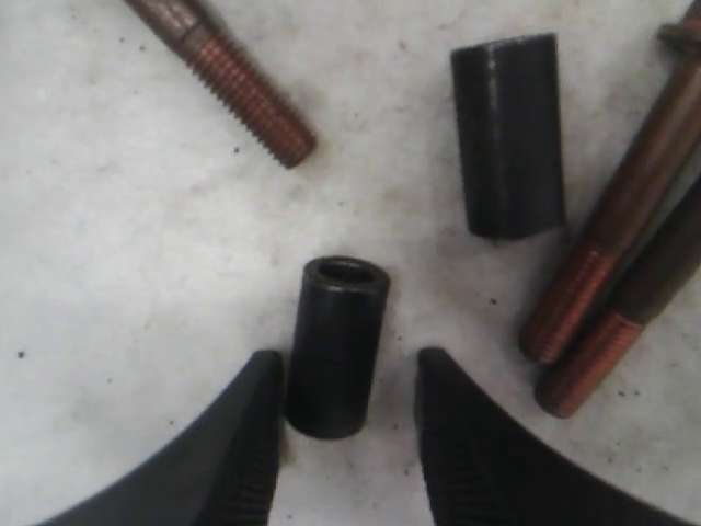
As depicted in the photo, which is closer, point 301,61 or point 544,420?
point 301,61

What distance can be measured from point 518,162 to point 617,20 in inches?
1.35

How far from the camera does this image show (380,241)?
0.113m

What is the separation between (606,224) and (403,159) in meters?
0.040

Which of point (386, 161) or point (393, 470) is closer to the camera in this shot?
point (386, 161)

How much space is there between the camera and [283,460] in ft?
0.425

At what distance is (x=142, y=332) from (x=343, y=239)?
50mm

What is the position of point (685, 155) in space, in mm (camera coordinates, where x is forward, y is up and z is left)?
(94, 14, -58)

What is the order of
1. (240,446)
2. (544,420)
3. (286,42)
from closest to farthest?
(240,446) → (286,42) → (544,420)

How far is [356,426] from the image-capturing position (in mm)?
111

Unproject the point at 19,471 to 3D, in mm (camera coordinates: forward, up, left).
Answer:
(132, -57, 81)

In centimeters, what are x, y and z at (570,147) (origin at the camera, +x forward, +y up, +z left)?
(10.6, 1.8, -4.3)

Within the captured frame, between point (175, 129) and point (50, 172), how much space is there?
0.027m

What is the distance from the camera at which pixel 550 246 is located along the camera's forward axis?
112 millimetres

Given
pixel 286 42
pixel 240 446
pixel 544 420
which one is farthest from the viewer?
pixel 544 420

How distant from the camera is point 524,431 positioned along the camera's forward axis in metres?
0.084

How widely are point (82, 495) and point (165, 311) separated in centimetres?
5.6

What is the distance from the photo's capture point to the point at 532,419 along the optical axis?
0.125 m

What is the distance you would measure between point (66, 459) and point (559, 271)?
12.2cm

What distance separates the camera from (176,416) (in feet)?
0.415

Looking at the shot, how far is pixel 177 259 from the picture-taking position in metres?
0.115

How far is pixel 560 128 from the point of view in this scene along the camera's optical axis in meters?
0.093

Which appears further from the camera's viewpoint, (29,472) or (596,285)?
(29,472)
